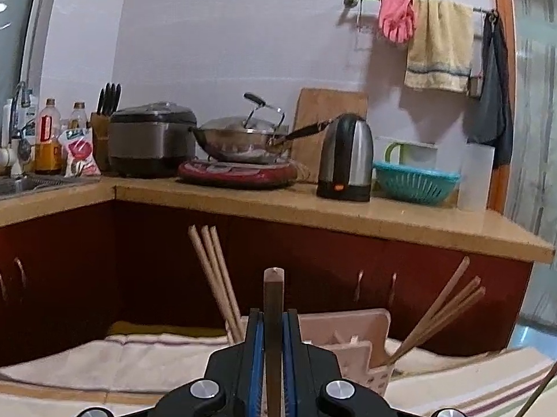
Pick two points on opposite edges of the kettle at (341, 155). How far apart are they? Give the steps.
Actual size ≈ 13.5 cm
Edge pixels: (321, 153), (372, 159)
Size in pixels = √((372 - 321)² + (159 - 153)²) = 51 px
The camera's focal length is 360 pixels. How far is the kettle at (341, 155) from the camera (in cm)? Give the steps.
Depth = focal length · actual size / size in pixels = 360 · 13.5 / 51 = 95.3 cm
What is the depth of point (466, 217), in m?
0.863
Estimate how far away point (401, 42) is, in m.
1.012
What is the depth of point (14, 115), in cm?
95.3
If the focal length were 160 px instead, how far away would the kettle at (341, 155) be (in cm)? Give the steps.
Depth = focal length · actual size / size in pixels = 160 · 13.5 / 51 = 42.4 cm
